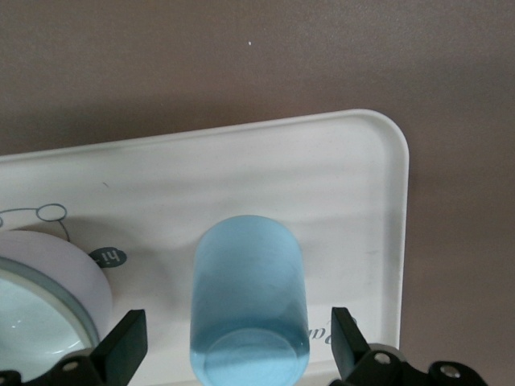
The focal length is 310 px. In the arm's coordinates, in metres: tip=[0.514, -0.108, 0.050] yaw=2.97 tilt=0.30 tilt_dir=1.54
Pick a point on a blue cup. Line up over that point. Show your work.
Blue cup: at (250, 301)
Where the gripper would land: (240, 314)
Error right in the picture ~ 0.006 m
Error up in the picture ~ 0.025 m
Picture right, in the arm's axes = (cos(yaw), sin(yaw)) = (cos(2.97), sin(2.97)) = (-0.985, 0.171)
Picture up, in the arm's axes = (-sin(yaw), cos(yaw)) = (-0.171, -0.985)
Move = error right * picture right + error up * picture up = 0.006 * (-0.985, 0.171) + 0.025 * (-0.171, -0.985) = (-0.010, -0.024) m
New position = tip + move = (0.514, -0.108) + (-0.010, -0.024) = (0.504, -0.132) m
Distance to move = sqrt((-0.010)**2 + (-0.024)**2) = 0.026 m
Lined up to begin with (within 0.02 m)? 0.026 >= 0.02, so no
